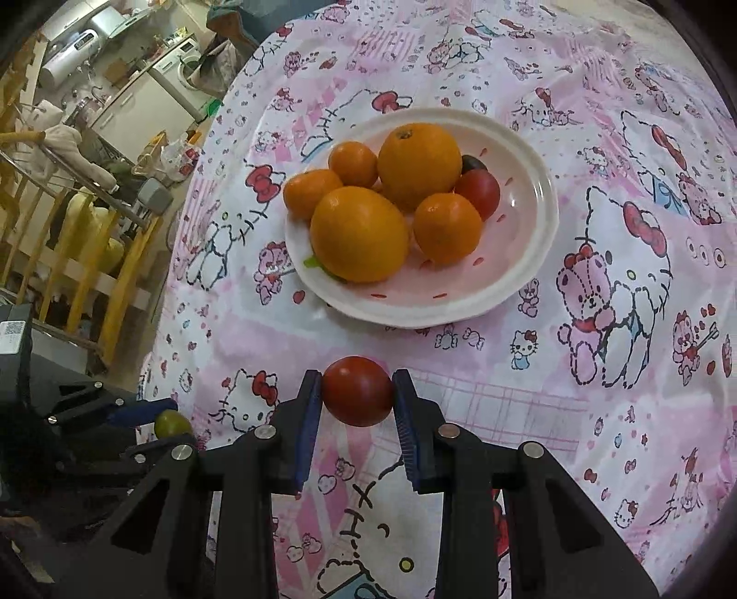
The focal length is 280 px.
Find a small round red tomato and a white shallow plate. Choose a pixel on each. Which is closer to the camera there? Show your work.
Small round red tomato: pixel (358, 390), depth ≈ 10.9 cm
White shallow plate: pixel (529, 276), depth ≈ 13.3 cm
Compare the depths: 10.9 < 13.3
Answer: small round red tomato
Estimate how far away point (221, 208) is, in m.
0.237
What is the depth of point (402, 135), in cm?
16.3
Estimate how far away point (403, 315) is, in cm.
15.5
